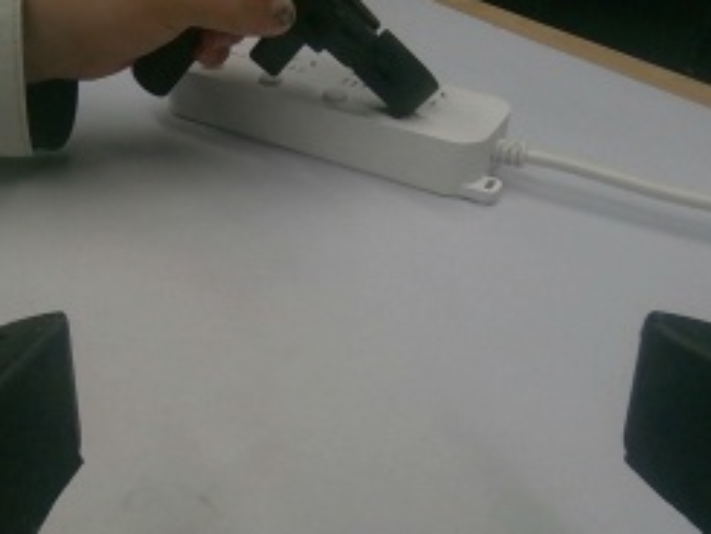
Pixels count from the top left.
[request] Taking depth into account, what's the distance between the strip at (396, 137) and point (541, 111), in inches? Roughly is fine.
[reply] 6 inches
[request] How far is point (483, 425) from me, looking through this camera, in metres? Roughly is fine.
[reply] 0.22 metres
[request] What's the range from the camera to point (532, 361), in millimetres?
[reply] 244 millimetres
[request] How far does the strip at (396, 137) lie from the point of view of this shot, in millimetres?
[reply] 329 millimetres
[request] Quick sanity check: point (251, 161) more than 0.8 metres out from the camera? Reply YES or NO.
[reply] NO
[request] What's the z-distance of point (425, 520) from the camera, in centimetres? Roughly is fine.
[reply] 18 centimetres
